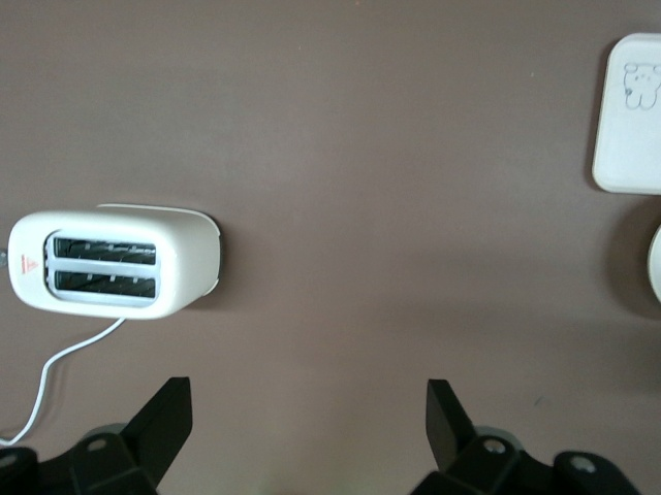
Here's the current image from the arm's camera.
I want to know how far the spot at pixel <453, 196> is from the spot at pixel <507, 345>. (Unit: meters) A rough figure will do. 0.26 meters
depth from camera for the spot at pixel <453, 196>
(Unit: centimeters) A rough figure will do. 61 centimeters
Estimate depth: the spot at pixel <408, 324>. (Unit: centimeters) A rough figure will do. 64 centimeters
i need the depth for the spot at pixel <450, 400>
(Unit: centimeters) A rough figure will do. 13 centimeters
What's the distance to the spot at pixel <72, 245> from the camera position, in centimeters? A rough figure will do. 52 centimeters
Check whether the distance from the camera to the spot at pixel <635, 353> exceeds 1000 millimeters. no
